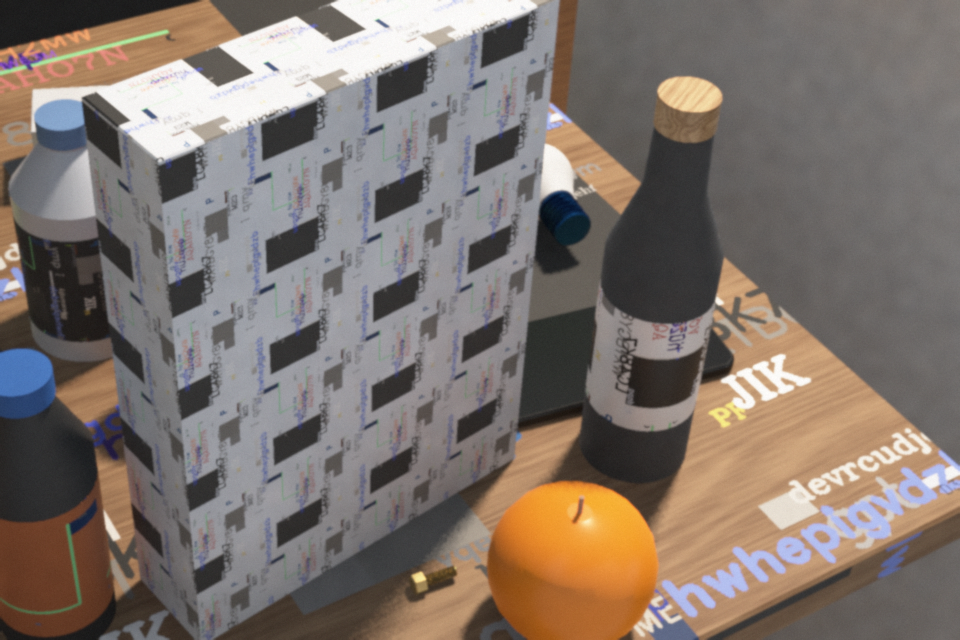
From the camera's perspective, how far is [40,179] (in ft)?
2.863

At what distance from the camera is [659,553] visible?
85.3cm

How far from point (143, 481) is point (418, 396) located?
13.9 centimetres

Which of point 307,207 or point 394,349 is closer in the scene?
point 307,207

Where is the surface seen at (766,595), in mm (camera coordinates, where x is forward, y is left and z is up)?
(836, -146, -141)

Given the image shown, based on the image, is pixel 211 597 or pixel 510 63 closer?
pixel 510 63

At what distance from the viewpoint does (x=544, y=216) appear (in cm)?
102.5

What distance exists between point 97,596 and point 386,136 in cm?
26.8

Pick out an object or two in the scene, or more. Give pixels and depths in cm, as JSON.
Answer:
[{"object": "bolt", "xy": [430, 579], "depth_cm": 82.3}]

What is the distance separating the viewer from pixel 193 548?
2.445 feet

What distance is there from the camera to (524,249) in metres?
0.797

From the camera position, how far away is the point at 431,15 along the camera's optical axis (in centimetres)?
69.4

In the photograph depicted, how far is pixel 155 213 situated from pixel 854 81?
0.713 meters

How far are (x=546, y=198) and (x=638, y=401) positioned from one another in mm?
216

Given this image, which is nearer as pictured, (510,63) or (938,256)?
(510,63)

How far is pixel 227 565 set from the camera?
77.0 cm

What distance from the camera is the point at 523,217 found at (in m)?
0.782

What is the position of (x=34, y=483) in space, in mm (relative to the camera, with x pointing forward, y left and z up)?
(710, 193, -71)
